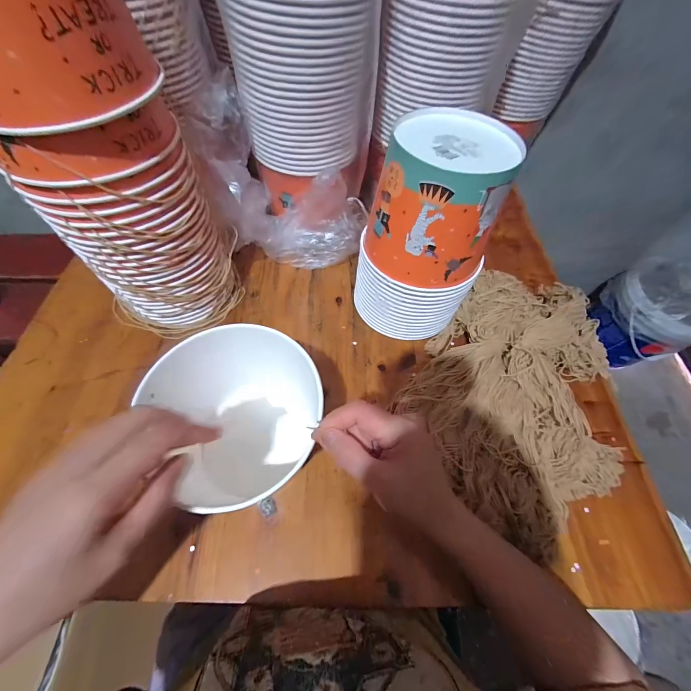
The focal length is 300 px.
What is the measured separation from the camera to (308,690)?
19.8 cm

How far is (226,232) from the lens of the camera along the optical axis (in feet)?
1.475

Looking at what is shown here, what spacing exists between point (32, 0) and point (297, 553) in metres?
0.488

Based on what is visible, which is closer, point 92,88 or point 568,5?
point 92,88

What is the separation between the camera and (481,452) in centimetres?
35.6

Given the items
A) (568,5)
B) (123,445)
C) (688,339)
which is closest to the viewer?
(123,445)

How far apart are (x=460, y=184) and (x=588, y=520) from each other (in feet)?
1.319

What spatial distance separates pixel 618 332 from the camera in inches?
43.89

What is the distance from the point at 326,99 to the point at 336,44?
0.052m

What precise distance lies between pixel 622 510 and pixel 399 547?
0.890 ft

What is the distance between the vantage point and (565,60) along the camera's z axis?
20.19 inches

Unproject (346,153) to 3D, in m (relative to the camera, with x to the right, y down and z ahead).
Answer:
(0.002, -0.278, 0.437)

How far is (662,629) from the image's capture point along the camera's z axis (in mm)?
810

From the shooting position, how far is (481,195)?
11.19 inches

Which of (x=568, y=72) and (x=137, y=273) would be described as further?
(x=568, y=72)

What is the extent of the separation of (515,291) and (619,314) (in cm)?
94.6

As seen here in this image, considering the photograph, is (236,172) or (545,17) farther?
(545,17)

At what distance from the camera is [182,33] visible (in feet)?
1.228

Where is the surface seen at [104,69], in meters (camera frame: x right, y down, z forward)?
(-0.186, -0.213, 0.233)

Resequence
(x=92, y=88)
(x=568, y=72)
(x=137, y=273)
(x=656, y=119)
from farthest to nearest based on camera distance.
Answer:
1. (x=656, y=119)
2. (x=568, y=72)
3. (x=137, y=273)
4. (x=92, y=88)

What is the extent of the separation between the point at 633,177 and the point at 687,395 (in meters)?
0.911

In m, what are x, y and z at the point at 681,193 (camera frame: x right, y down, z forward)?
(0.948, -0.428, 0.852)

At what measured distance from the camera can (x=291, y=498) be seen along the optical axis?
35.5 cm
